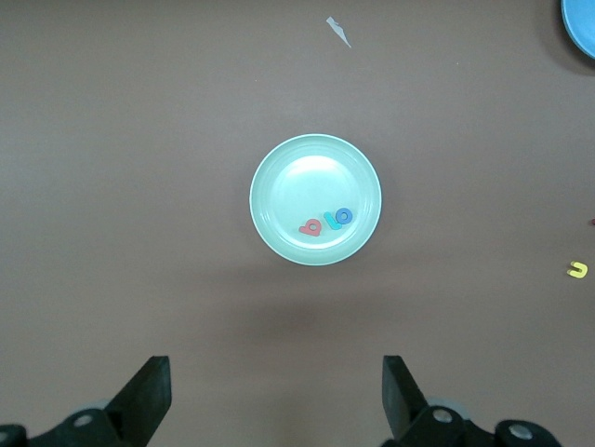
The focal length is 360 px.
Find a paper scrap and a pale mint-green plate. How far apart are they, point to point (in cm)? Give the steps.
Paper scrap: at (331, 22), depth ≈ 53.0 cm
Pale mint-green plate: at (314, 190), depth ≈ 55.8 cm
Difference in the image plane ≈ 24.7 cm
Depth difference = 55.8 − 53.0 = 2.8 cm
Distance = √(difference in the image plane² + depth difference²) = √(24.7² + 2.8²) = 24.9 cm
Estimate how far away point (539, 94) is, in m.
0.54
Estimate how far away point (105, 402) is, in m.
0.61
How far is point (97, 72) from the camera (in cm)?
54.7
